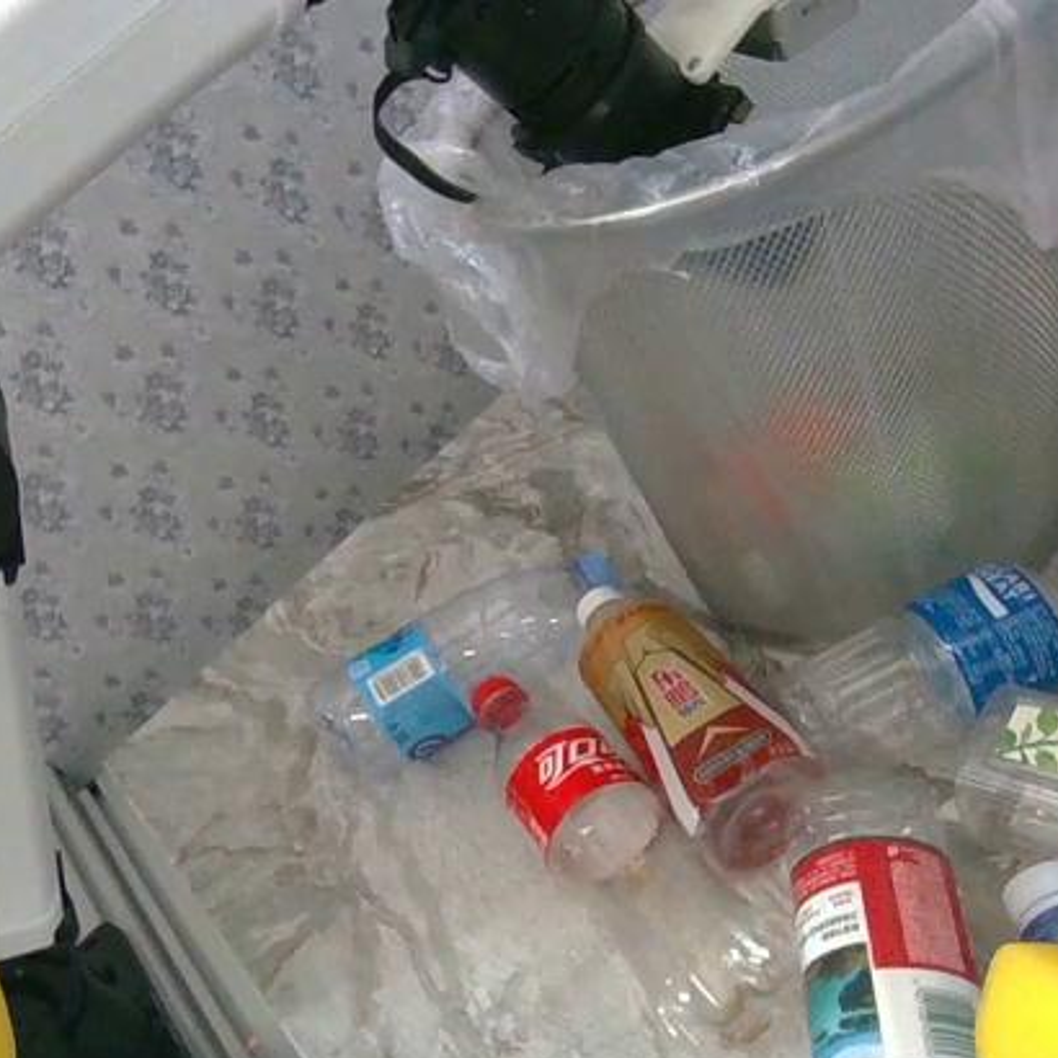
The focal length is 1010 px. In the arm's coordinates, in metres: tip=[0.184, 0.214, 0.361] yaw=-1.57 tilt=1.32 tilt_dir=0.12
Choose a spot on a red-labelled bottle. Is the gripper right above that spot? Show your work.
Red-labelled bottle: pixel (886, 981)
Spot straight below the gripper: below the picture
Error right in the picture ≈ 0.025 m
Error up in the picture ≈ 0.131 m
Picture right, in the arm's axes = (cos(yaw), sin(yaw)) = (cos(-1.57), sin(-1.57)) = (0.001, -1.000)
Picture up, in the arm's axes = (-sin(yaw), cos(yaw)) = (1.000, 0.001)
Move = error right · picture right + error up · picture up = 0.025 · (0.001, -1.000) + 0.131 · (1.000, 0.001) = (0.131, -0.025) m
New position = tip + move = (0.184, 0.214) + (0.131, -0.025) = (0.315, 0.189) m
Distance to move = √(0.131² + (-0.025)²) = 0.133 m
Lined up (within 0.02 m)? 0.133 ≥ 0.02, so no
